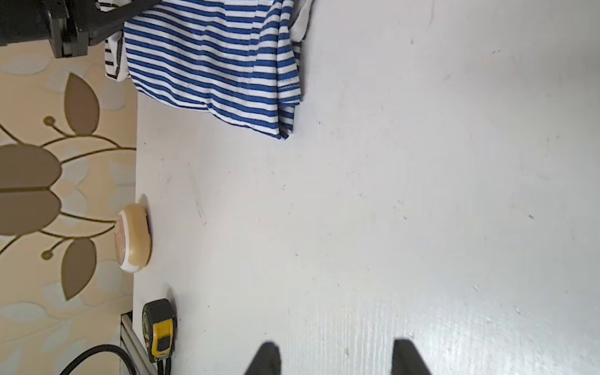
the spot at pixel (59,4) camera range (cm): 34.0
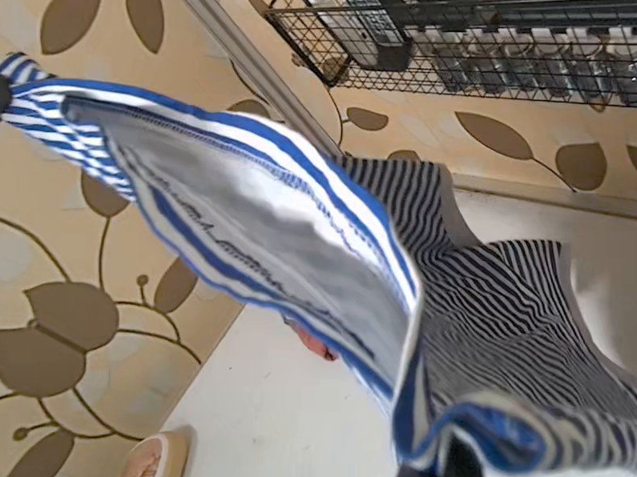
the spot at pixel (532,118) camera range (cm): 57.2
